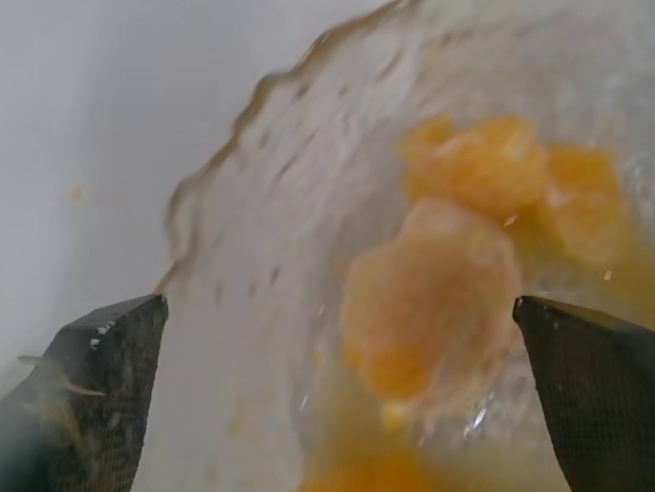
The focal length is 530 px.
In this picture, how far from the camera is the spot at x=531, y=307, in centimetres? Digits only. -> 9.9
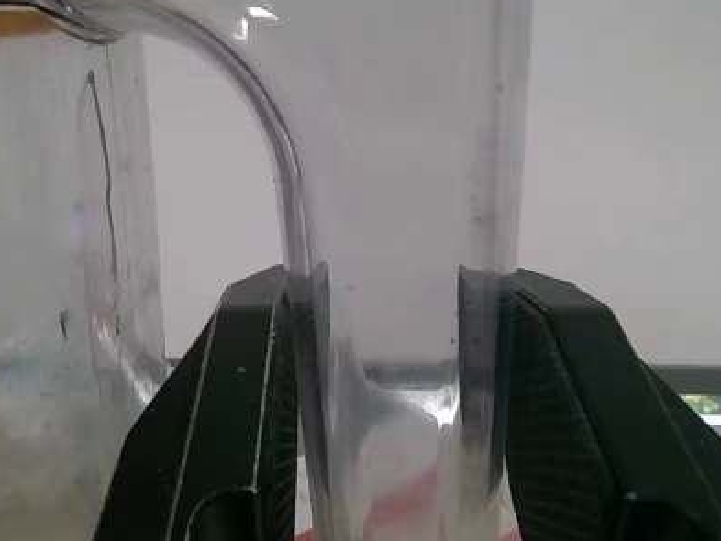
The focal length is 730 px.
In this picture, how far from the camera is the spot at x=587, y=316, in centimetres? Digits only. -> 7.8
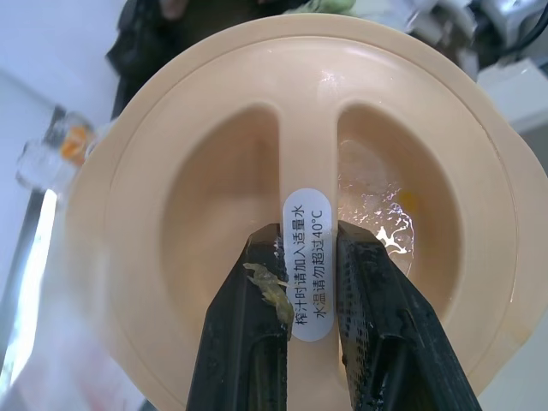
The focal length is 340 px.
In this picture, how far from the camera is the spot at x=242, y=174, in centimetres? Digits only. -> 11.0
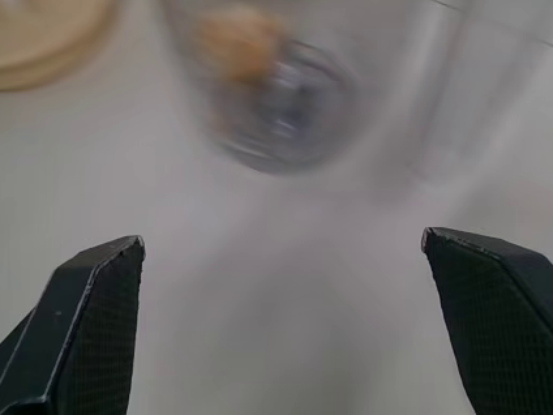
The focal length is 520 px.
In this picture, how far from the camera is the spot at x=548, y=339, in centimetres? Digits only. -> 6.5
